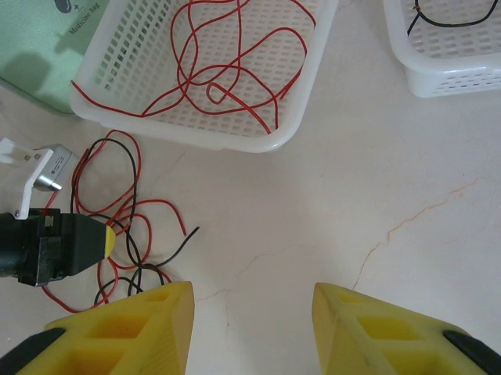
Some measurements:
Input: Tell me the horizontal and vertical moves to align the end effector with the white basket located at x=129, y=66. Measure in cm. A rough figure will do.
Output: Left by 16cm and up by 4cm.
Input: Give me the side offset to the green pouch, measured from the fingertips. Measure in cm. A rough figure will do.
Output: Left by 25cm.
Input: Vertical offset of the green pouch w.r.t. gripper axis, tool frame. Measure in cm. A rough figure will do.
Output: Up by 7cm.
